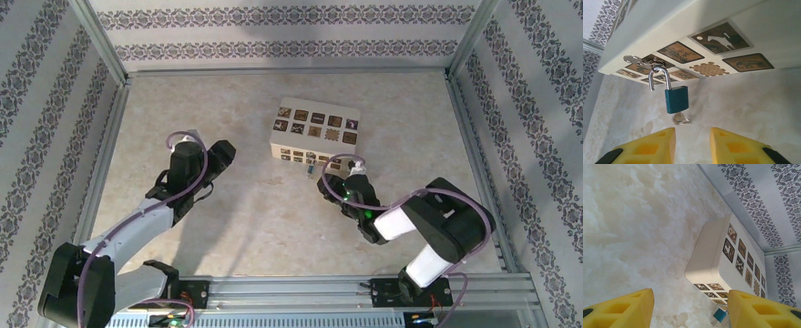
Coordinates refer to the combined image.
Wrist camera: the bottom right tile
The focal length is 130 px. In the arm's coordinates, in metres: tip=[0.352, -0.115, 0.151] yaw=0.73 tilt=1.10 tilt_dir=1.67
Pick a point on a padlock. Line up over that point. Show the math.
Padlock: pixel (720, 314)
Spot straight below the gripper: (613, 295)
Error right in the image ≈ 0.232 m
Error up in the image ≈ -0.040 m
Image right, in the arm's axes = (cos(yaw), sin(yaw)) = (cos(0.73), sin(0.73)) = (0.745, 0.667)
Image up, in the arm's axes = (-sin(yaw), cos(yaw)) = (-0.667, 0.745)
Move = error right × image right + error up × image up = 0.232 × (0.745, 0.667) + (-0.040) × (-0.667, 0.745) = (0.200, 0.125) m
Target = tip + move = (0.352, -0.115) + (0.200, 0.125) = (0.552, 0.010) m
Distance to move = √(0.200² + 0.125²) = 0.236 m
Lined up already (within 0.02 m)? 0.236 ≥ 0.02, so no
